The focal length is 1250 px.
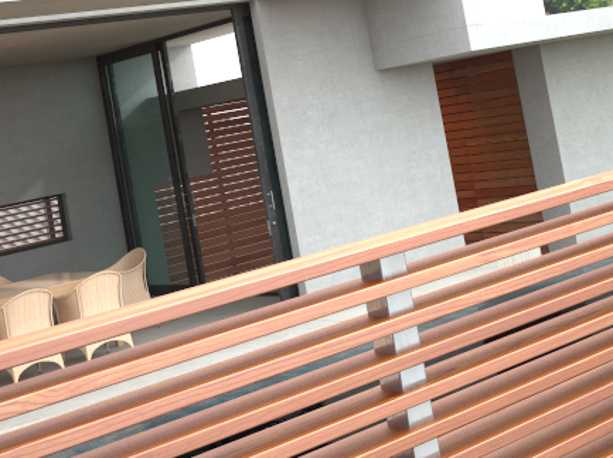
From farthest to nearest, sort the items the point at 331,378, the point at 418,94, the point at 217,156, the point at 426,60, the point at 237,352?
the point at 217,156, the point at 418,94, the point at 426,60, the point at 237,352, the point at 331,378

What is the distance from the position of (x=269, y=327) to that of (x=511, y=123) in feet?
45.5

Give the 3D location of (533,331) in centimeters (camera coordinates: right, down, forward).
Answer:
(59, 26, 336)

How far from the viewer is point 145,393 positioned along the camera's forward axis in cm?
264

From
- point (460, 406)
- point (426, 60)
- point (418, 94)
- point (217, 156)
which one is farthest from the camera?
point (217, 156)

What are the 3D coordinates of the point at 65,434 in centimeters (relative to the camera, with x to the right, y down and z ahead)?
(-44, 37, 243)

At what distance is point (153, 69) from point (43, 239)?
2.67 meters

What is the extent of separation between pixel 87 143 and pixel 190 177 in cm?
166

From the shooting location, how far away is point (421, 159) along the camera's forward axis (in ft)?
45.7

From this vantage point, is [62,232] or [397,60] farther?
[62,232]

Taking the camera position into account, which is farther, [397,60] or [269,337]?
[397,60]

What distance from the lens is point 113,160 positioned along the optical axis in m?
17.0

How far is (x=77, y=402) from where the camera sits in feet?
36.0

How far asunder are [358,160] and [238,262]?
5.71 m

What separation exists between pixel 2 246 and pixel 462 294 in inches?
545

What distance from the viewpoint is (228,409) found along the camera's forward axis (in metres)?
2.75

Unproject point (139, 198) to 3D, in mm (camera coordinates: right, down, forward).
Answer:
(-2192, -415, 16743)

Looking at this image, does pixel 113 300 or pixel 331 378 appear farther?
pixel 113 300

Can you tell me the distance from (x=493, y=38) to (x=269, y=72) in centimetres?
231

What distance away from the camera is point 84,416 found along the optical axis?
253 cm

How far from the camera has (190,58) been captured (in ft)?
58.5

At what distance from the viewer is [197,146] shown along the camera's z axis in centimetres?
1788

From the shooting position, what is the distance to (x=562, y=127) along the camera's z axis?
1541 centimetres
